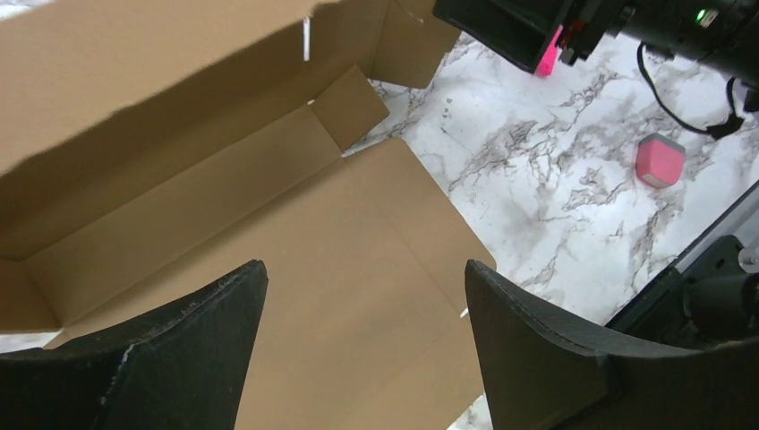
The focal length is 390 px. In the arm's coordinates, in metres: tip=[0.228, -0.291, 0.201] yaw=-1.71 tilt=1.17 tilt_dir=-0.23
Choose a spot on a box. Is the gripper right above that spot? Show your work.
Box: at (341, 223)
Where the gripper would land: (322, 304)
Gap right in the image ≈ 0.013 m
Gap up in the image ≈ 0.071 m
Image right, in the arm's axes = (cos(yaw), sin(yaw)) = (cos(-1.71), sin(-1.71)) = (-0.139, -0.990)
Image up, in the arm's axes = (-sin(yaw), cos(yaw)) = (0.990, -0.139)
Move = gap right × image right + gap up × image up = 0.013 × (-0.139, -0.990) + 0.071 × (0.990, -0.139) = (0.068, -0.023) m
New position = tip + move = (0.228, -0.291) + (0.068, -0.023) = (0.296, -0.314) m
Distance to move = √(0.068² + (-0.023)²) = 0.072 m
Lined up (within 0.02 m)? 0.072 ≥ 0.02, so no
